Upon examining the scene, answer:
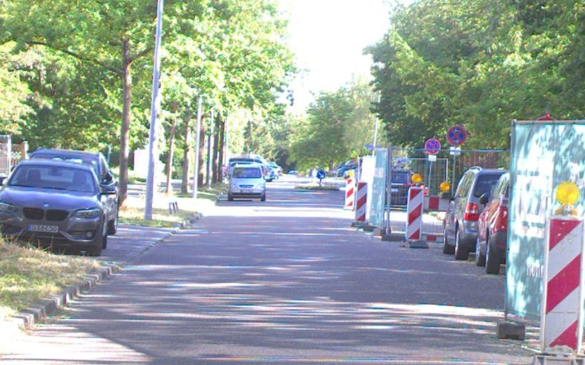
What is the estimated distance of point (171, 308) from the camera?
23024 millimetres

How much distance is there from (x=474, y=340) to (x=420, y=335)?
0.62 metres

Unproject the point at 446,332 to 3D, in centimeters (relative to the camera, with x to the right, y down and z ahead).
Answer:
(144, 138, 2038)

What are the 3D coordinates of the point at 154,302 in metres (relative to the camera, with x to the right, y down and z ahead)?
(-1.50, 1.30, 24.04)

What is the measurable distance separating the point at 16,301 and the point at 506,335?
487 centimetres

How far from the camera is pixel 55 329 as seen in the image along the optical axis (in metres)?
19.9

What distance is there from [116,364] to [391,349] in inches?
107

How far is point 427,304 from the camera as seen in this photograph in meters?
24.3

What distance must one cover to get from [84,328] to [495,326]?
13.5ft

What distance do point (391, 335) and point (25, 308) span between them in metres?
3.40

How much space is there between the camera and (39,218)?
1326 inches

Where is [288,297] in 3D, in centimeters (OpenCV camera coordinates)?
(-5, 132, 2536)

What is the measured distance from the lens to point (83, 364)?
1669cm

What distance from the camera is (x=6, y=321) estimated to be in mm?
18635

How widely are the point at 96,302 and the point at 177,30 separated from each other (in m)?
35.5

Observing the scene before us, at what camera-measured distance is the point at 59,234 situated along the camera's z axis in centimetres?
3369

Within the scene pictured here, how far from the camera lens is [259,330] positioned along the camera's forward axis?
66.8 feet

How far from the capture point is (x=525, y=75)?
54883mm
